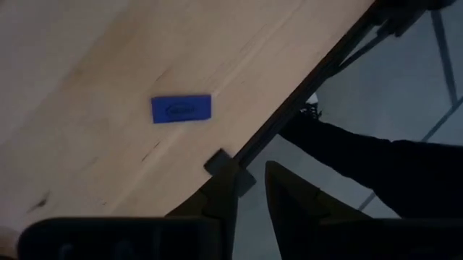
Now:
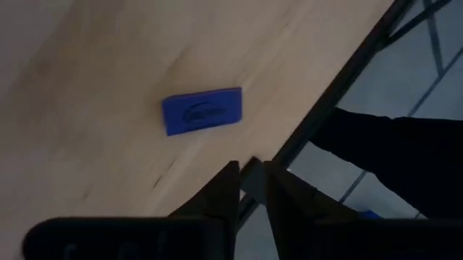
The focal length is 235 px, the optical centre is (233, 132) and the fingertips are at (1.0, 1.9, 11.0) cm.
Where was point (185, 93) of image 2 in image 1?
[168, 95]
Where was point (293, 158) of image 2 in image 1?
[256, 155]
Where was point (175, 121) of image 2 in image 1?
[160, 113]
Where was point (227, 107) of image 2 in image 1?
[200, 108]
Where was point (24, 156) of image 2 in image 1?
[58, 129]
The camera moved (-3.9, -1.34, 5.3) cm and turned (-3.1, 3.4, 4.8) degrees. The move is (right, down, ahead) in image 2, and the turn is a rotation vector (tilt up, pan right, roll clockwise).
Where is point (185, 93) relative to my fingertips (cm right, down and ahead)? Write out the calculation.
Same point in image 1: (168, 95)
Lens distortion: small
Corrected for the turn = (168, 95) rotated by (3.1, -3.4, -4.8) degrees = (149, 87)
Shift in x = 149 - 185 = -36 px
Pixels from centre = 149 - 233 = -84 px
Depth = (focal length * move right - pixels from centre * move ahead) / shift = (235 * (-3.9) - (-84) * 5.3) / (-36) = (-916.5 - (-445.2)) / (-36) = -471.3 / (-36) = 13.1 cm
Right of the camera = (x - centre x) * depth / focal length = (185 - 233) * 13.1 / 235 = -2.7 cm
Down from the camera = (y - centre y) * depth / focal length = (93 - 132) * 13.1 / 235 = -2.2 cm
Offset = (right, down, depth) - fingertips = (-2.7, -2.2, 13.1) - (1.0, 1.9, 11.0) = (-3.7, -4.1, 2.1) cm
Would the fingertips close on that exact spot? no
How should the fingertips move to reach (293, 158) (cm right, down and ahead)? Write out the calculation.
Same point in image 1: (256, 155)
Lens distortion: small
Corrected for the turn = (256, 155) rotated by (3.1, -3.4, -4.8) degrees = (243, 141)
Shift in x = 243 - 293 = -50 px
Pixels from centre = 243 - 233 = 10 px
Depth = (focal length * move right - pixels from centre * move ahead) / shift = (235 * (-3.9) - 10 * 5.3) / (-50) = (-916.5 - 53) / (-50) = -969.5 / (-50) = 19.4 cm
Right of the camera = (x - centre x) * depth / focal length = (293 - 233) * 19.4 / 235 = 5.0 cm
Down from the camera = (y - centre y) * depth / focal length = (158 - 132) * 19.4 / 235 = 2.1 cm
Offset = (right, down, depth) - fingertips = (5.0, 2.1, 19.4) - (1.0, 1.9, 11.0) = (4.0, 0.2, 8.4) cm
Would the fingertips close on that exact spot? no
